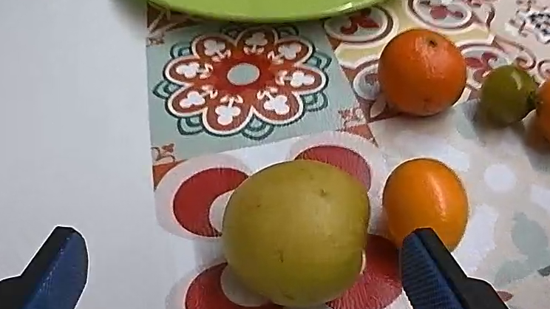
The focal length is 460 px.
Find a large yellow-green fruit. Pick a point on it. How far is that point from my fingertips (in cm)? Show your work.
Where the fingertips would meet: at (242, 230), depth ~ 13.1 cm
Large yellow-green fruit: at (295, 221), depth ~ 12.9 cm
Forward = object depth - fingertip depth = 12.9 - 13.1 = -0.2 cm
Right of the fingertips ~ 1.5 cm
Down from the fingertips ~ -0.3 cm
Straight-line distance = sqrt(forward**2 + right**2 + down**2) = sqrt((-0.2)**2 + 1.5**2 + (-0.3)**2) = 1.5 cm
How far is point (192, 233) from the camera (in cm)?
17.8
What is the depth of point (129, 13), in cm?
28.0
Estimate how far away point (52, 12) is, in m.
0.292
